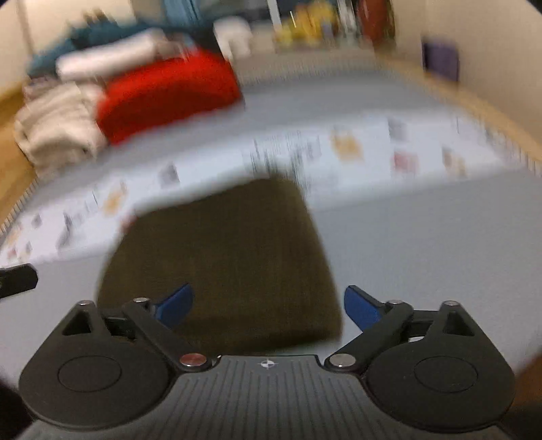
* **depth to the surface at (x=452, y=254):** 32.3 cm
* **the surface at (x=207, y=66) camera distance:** 82.1 cm
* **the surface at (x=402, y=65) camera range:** 100.0 cm
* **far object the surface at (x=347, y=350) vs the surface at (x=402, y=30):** The surface at (x=402, y=30)
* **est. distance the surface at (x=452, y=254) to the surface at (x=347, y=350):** 37.5 cm
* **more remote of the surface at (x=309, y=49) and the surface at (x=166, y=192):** The surface at (x=309, y=49)
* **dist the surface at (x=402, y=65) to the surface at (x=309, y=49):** 54.3 cm
